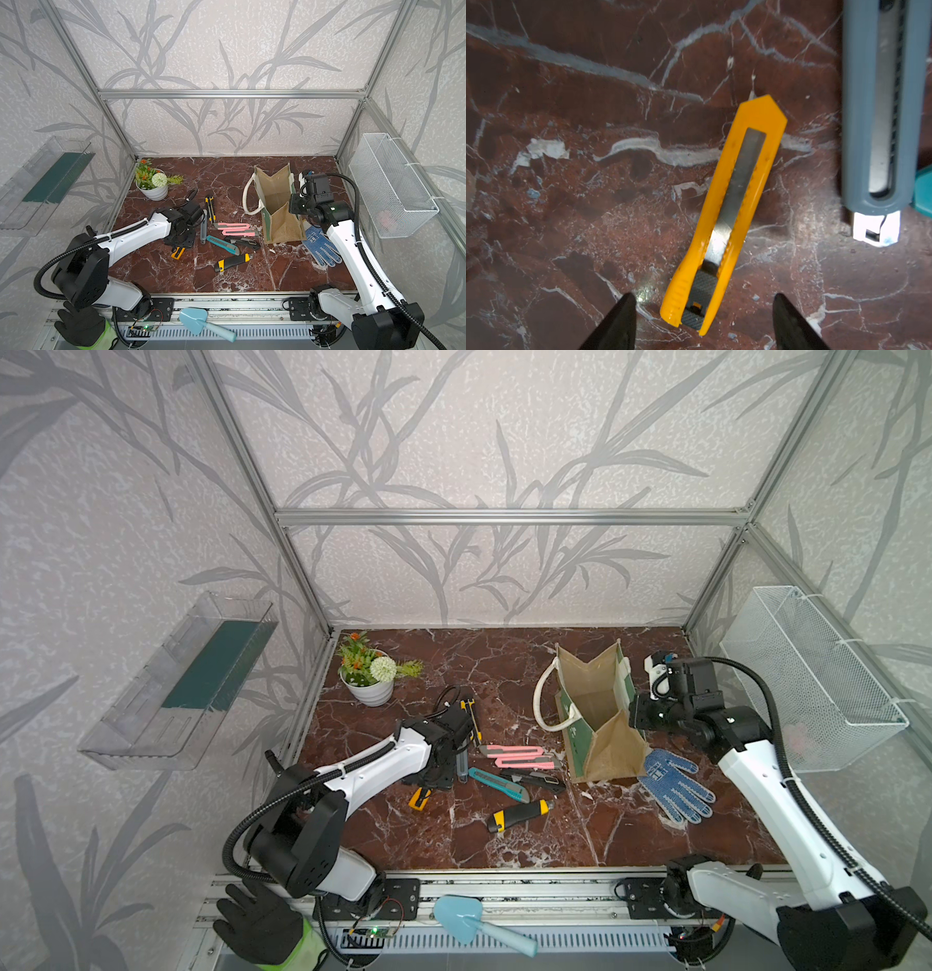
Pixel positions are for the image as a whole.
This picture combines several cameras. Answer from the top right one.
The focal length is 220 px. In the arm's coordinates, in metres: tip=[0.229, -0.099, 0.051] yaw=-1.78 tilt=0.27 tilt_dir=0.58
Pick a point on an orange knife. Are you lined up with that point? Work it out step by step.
Orange knife: at (728, 205)
Where the gripper would land: (717, 258)
Gap right in the picture ≈ 0.006 m
Gap up in the picture ≈ 0.031 m
Picture right, in the arm's axes = (cos(yaw), sin(yaw)) = (cos(-1.78), sin(-1.78)) = (-0.208, -0.978)
Picture up, in the arm's axes = (-sin(yaw), cos(yaw)) = (0.978, -0.208)
Move = gap right × picture right + gap up × picture up = 0.006 × (-0.208, -0.978) + 0.031 × (0.978, -0.208) = (0.029, -0.012) m
Target = tip + move = (0.229, -0.099) + (0.029, -0.012) = (0.258, -0.111) m
Distance to move = √(0.029² + (-0.012)²) = 0.031 m
Lined up (within 0.02 m)? 0.031 ≥ 0.02, so no
